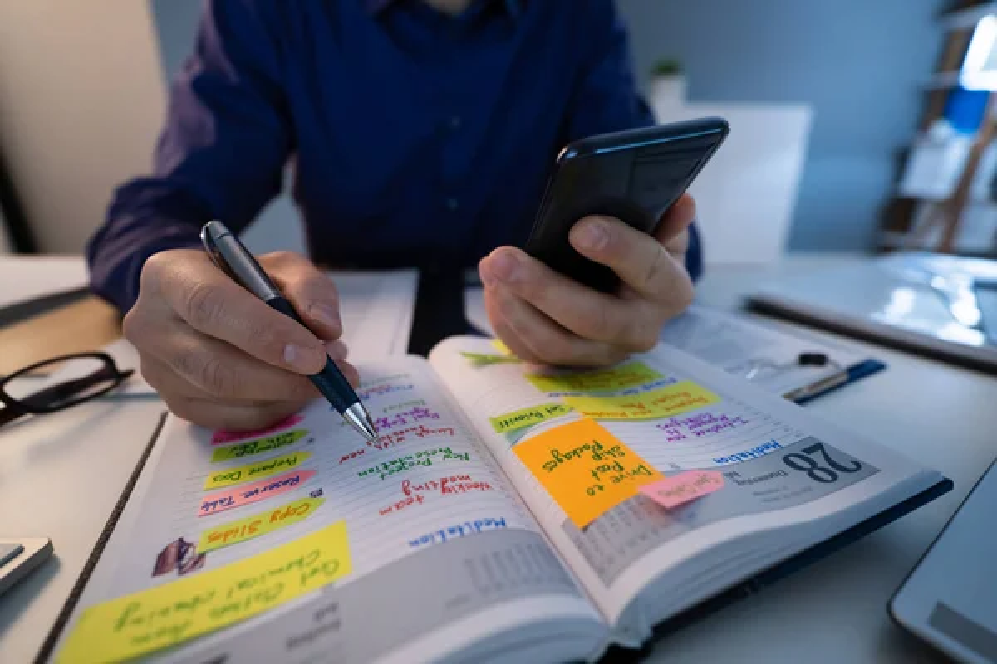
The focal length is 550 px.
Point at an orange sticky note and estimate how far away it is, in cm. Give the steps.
Location: (585, 468)
Edge pixels: (514, 447), (660, 478)
Apparent span = √((660 − 514)² + (478 − 447)²) = 149 px
True span ≈ 5.6 cm
Depth = focal length × true span / apparent span = 550 × 5.6 / 149 = 20.7 cm
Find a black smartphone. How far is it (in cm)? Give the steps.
Location: (618, 188)
Edge pixels: (530, 254), (721, 118)
Apparent span = √((721 − 530)² + (254 − 118)²) = 234 px
True span ≈ 9.9 cm
Depth = focal length × true span / apparent span = 550 × 9.9 / 234 = 23.3 cm
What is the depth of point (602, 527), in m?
0.181
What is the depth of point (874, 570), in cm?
19.0
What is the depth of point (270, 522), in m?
0.191
